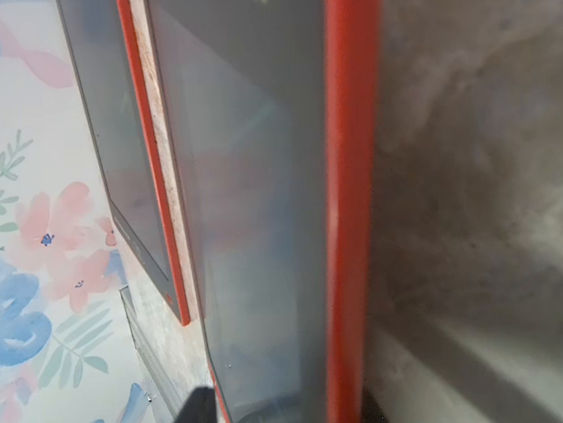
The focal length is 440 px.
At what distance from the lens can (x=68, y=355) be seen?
1.810ft

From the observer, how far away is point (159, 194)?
9.30 inches

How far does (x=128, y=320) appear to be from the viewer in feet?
1.87

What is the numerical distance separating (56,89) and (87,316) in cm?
25.8

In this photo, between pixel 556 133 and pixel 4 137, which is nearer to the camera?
pixel 556 133

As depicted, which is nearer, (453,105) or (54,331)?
(453,105)

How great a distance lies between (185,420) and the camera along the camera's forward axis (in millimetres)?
86

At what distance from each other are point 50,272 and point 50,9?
0.26 meters

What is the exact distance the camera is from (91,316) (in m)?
0.55

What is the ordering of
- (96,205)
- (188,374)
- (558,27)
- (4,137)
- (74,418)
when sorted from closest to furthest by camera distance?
(558,27) < (188,374) < (4,137) < (96,205) < (74,418)

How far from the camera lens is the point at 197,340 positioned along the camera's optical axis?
0.925 ft

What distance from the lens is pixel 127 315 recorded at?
0.57 meters

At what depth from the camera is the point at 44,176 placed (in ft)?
1.46

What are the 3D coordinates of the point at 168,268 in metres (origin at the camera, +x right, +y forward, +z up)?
(-0.068, 0.269, -0.031)

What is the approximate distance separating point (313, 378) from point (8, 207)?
443 mm

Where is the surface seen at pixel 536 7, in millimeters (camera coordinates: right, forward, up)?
(32, 52, 24)

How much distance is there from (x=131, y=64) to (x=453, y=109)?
17.9 cm

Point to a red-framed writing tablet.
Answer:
(262, 111)
